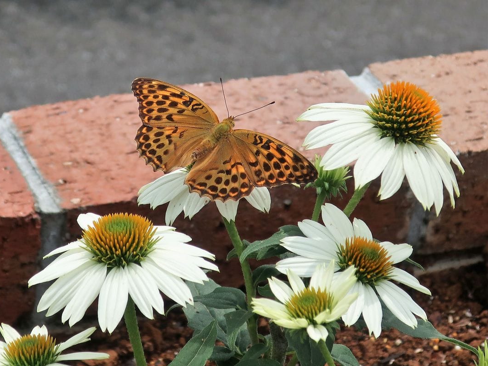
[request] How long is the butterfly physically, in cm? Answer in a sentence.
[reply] I'd say 7.6 cm.
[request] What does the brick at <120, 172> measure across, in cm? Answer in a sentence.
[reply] I'd put it at 10.7 cm.
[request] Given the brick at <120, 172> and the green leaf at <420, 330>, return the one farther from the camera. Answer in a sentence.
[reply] The brick lies farther out.
